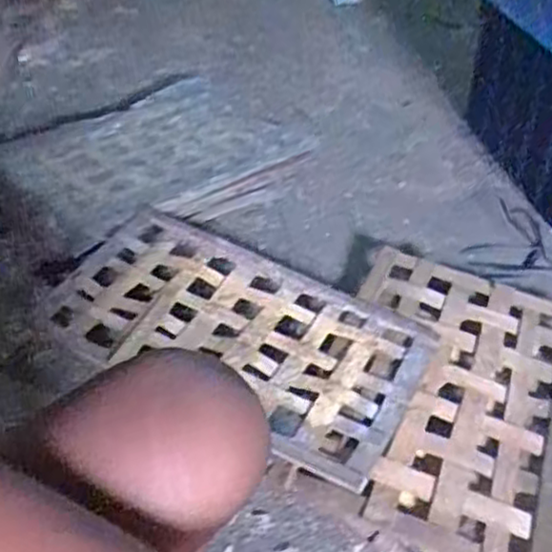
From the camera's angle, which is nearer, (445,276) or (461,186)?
(445,276)

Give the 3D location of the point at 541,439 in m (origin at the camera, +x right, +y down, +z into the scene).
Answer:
(0.357, 0.219, 1.018)

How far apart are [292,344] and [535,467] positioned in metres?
0.36

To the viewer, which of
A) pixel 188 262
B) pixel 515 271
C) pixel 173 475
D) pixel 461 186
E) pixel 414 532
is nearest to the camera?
pixel 173 475

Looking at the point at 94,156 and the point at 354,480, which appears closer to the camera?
the point at 354,480

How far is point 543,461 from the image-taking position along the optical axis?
0.99 metres

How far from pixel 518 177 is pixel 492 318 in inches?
18.61

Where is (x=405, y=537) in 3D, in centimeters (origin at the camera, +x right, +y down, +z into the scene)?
(15.2, 30.7, 88.8)

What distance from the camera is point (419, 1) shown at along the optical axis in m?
2.34

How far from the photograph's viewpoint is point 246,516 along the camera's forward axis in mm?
905

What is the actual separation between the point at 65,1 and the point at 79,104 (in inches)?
13.24

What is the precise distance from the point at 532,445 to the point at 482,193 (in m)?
0.65

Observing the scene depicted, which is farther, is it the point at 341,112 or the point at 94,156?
the point at 341,112

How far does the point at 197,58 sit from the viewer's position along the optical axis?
1731 mm

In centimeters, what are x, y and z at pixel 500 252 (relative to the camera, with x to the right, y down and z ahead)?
(40.3, -4.3, 136.3)

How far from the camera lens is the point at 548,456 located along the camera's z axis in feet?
3.27

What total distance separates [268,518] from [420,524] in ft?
0.60

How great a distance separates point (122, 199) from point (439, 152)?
28.59 inches

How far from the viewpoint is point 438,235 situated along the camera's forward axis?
1.41m

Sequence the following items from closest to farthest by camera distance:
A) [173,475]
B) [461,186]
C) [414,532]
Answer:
1. [173,475]
2. [414,532]
3. [461,186]

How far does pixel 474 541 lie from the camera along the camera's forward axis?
0.89 metres

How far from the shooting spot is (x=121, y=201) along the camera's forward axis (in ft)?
4.11

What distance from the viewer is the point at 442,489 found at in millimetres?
931
